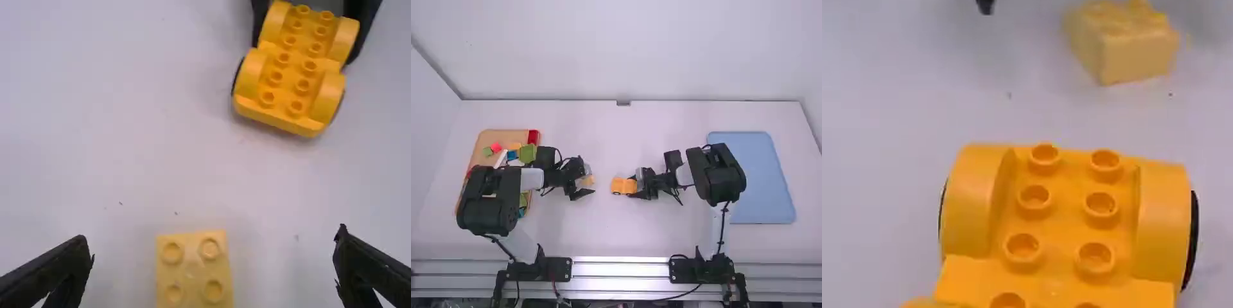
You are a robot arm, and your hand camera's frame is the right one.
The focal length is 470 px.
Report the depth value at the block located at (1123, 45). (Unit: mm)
183

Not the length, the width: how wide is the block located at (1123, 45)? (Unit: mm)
46

